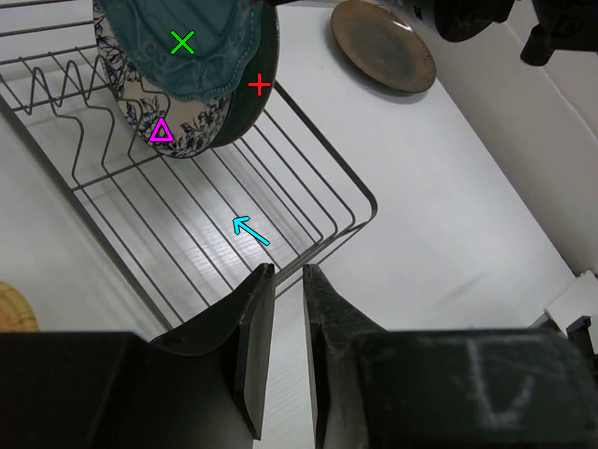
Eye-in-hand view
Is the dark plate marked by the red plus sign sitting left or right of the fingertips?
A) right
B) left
B) left
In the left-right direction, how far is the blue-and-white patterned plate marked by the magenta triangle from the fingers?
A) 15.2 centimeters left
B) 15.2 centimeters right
A) 15.2 centimeters left
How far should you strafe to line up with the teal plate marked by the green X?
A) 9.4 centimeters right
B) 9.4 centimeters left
B) 9.4 centimeters left
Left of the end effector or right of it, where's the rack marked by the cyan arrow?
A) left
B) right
A) left
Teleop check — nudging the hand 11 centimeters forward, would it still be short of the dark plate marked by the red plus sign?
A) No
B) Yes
B) Yes
